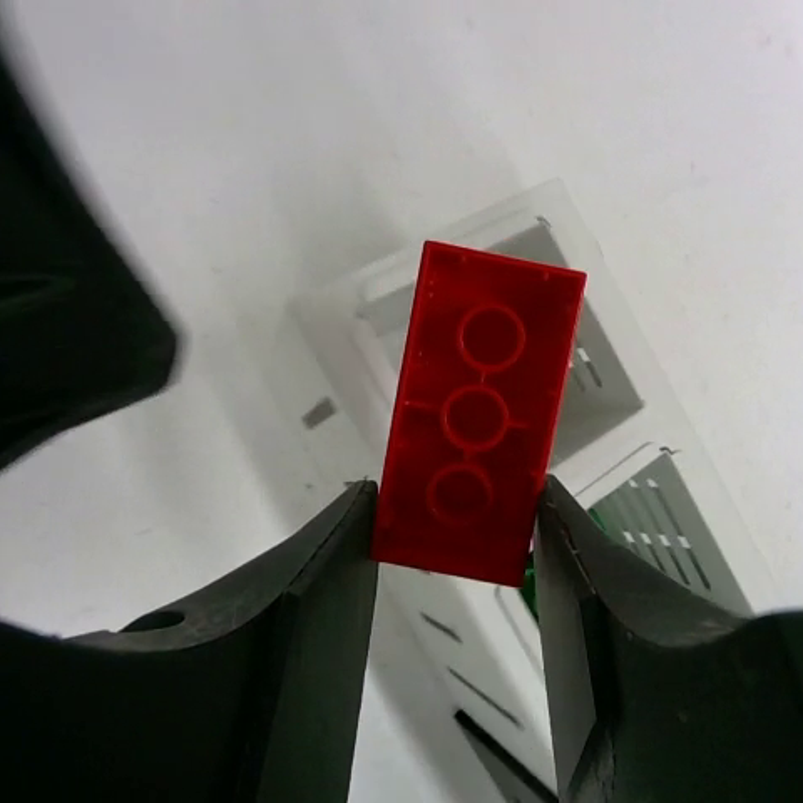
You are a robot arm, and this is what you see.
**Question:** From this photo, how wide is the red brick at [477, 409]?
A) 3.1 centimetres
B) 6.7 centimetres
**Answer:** A) 3.1 centimetres

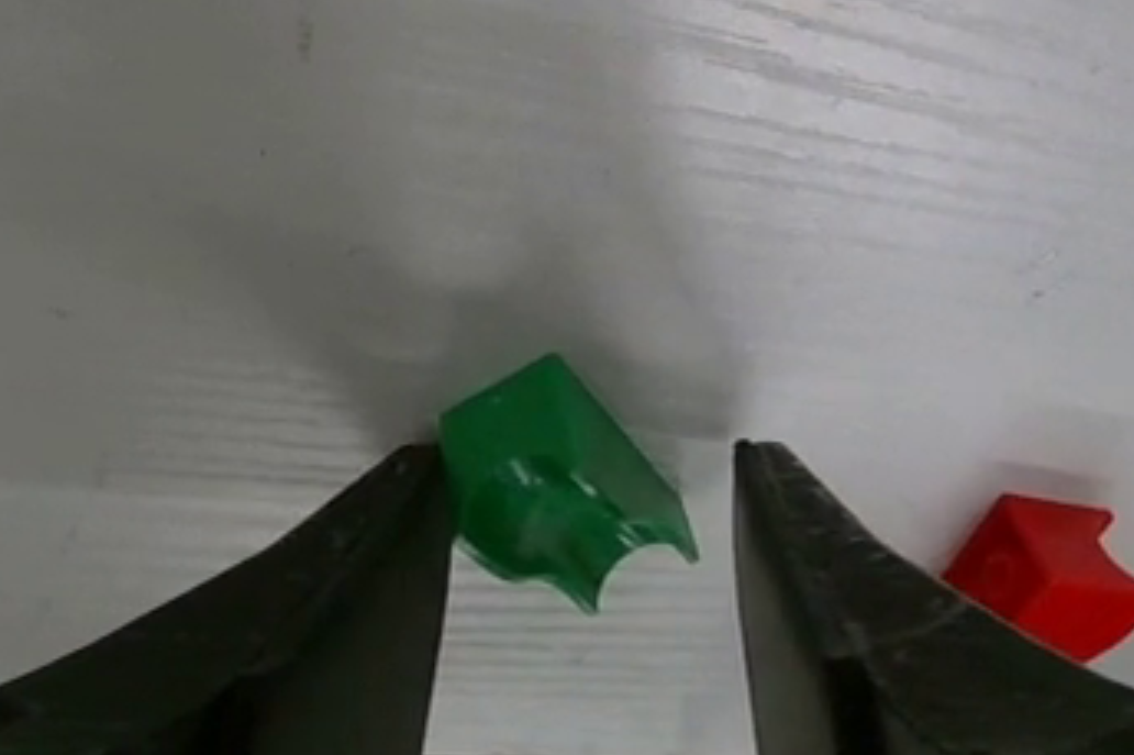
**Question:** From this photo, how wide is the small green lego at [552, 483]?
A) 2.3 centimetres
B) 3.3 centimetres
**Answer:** A) 2.3 centimetres

